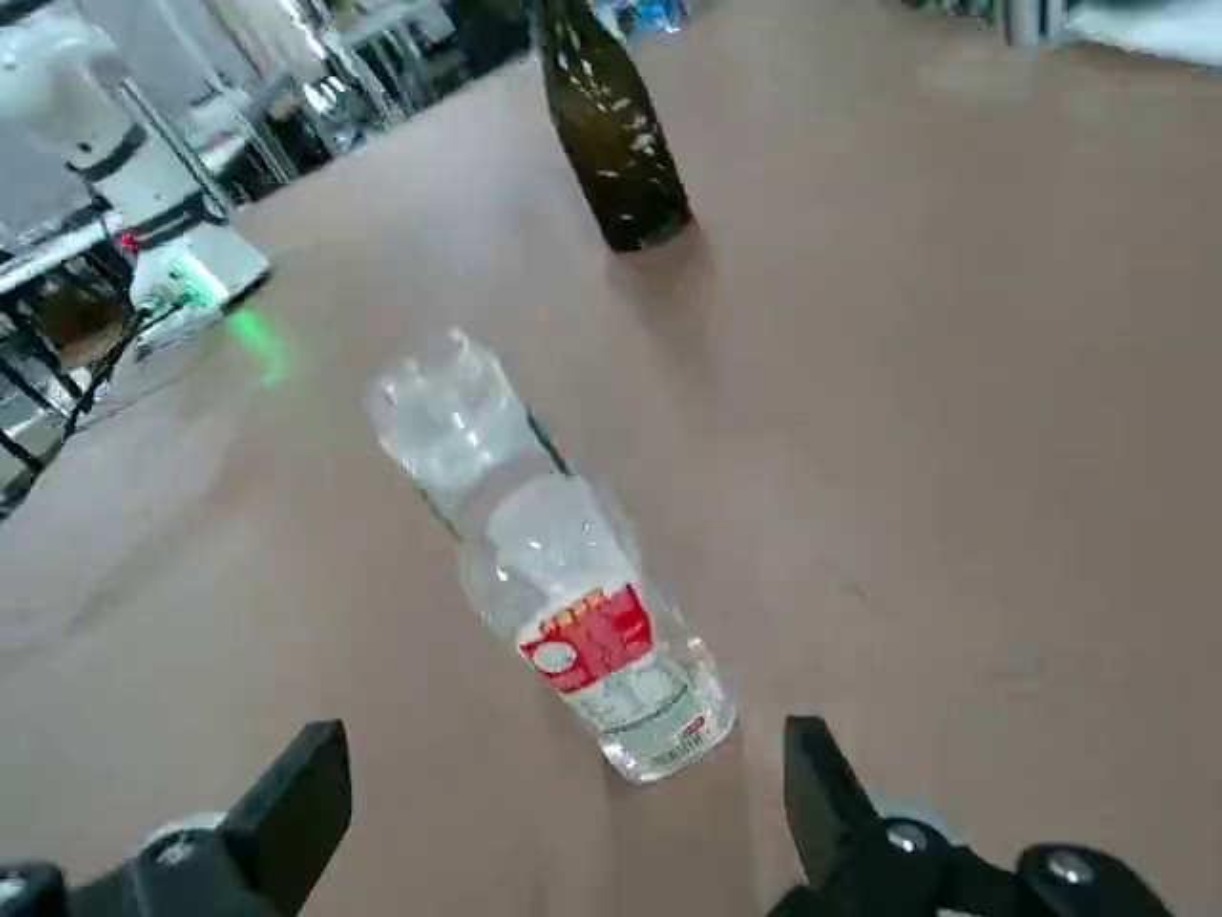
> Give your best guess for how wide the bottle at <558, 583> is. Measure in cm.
The real width of the bottle at <558, 583> is roughly 5.3 cm.
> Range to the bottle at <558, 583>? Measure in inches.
The camera sees the bottle at <558, 583> at a depth of 8.5 in.
